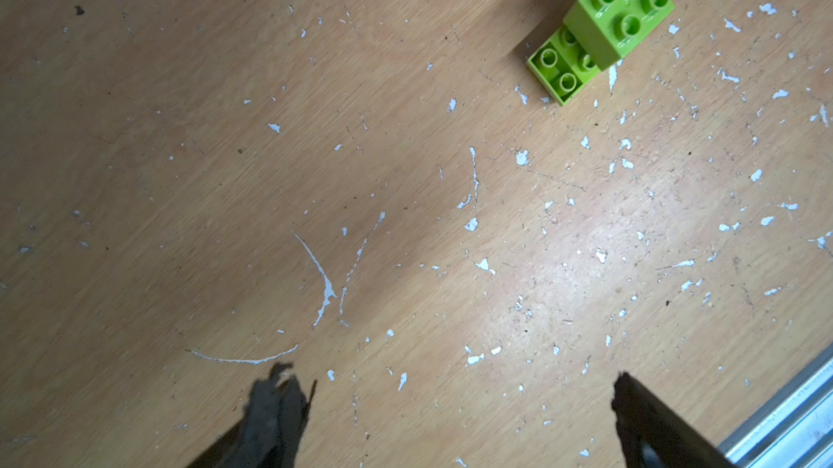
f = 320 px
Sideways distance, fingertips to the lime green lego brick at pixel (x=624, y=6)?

0.075 meters to the right

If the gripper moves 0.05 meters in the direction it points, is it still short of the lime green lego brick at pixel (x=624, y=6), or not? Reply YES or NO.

YES

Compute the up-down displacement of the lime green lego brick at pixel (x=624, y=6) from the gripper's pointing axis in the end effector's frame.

0.101 meters up

